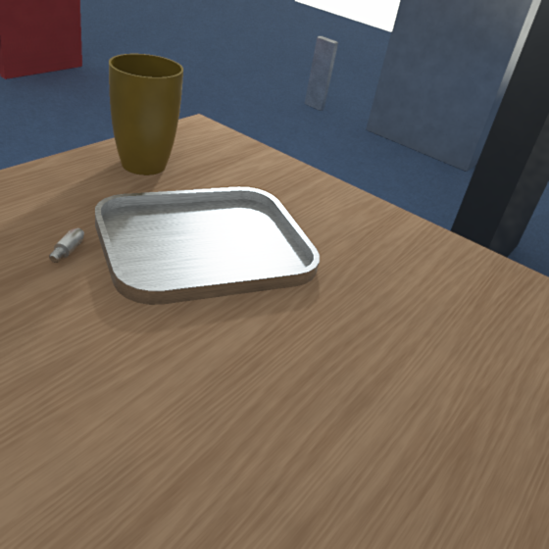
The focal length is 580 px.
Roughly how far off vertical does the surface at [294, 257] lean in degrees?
Approx. 90°

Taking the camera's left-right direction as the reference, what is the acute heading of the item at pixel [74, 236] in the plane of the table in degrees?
Approx. 78°

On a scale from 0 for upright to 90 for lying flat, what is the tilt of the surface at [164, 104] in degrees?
Approx. 2°

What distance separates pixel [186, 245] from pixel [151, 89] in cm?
Approx. 17 cm

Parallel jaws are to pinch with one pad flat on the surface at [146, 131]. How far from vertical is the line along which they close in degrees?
Approx. 84°

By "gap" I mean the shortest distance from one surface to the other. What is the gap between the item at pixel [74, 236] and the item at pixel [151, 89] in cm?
Approx. 14 cm

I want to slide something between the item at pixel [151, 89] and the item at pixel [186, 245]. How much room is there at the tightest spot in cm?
Approx. 6 cm

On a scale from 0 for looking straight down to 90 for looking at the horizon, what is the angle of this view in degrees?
Approx. 55°

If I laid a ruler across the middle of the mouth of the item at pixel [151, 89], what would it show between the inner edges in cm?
Approx. 7 cm

